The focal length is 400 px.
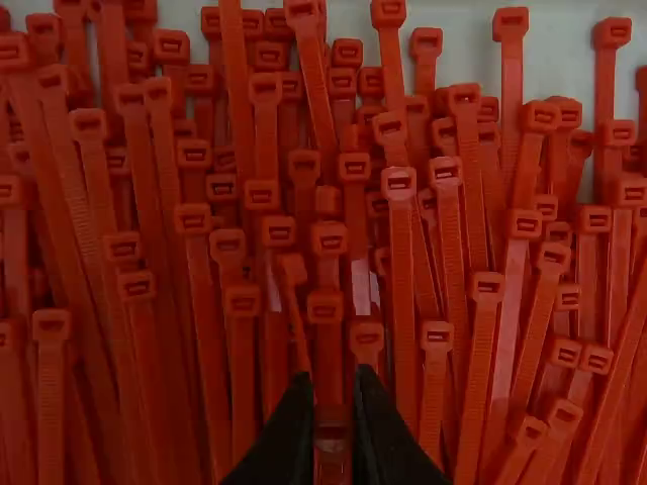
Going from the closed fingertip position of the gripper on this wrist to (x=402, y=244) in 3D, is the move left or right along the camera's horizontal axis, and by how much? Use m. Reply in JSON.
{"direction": "right", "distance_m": 0.019}

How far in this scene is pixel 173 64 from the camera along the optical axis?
0.11m

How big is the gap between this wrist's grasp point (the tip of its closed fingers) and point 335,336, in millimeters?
16

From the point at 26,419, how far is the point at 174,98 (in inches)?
3.79

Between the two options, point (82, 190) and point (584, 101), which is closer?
point (82, 190)

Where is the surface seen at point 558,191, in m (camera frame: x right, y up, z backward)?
(0.071, 0.017, -0.123)

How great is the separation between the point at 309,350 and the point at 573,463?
0.289 ft

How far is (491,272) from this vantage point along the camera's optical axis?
110mm

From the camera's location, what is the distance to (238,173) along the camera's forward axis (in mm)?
110

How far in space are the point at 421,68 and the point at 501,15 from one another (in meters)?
0.03

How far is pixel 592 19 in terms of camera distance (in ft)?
0.41

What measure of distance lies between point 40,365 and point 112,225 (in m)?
0.04

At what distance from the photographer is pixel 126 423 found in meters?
0.11

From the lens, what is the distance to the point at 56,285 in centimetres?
10.8

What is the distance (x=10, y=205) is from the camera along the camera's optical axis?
10.4cm

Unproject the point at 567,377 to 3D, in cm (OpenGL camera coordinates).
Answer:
(7.1, -3.9, -11.8)

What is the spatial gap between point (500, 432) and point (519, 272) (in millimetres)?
47

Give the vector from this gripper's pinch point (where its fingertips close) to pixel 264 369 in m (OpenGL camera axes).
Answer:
(-0.019, 0.001, -0.014)

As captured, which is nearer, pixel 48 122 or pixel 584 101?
pixel 48 122

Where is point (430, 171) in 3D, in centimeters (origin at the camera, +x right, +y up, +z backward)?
(2.7, 2.1, -10.8)

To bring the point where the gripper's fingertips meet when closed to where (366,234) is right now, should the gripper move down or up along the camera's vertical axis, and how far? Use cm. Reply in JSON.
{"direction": "up", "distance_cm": 3.8}

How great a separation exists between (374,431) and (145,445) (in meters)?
0.08

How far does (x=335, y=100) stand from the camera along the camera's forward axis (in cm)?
11.7

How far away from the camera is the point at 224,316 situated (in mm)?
107
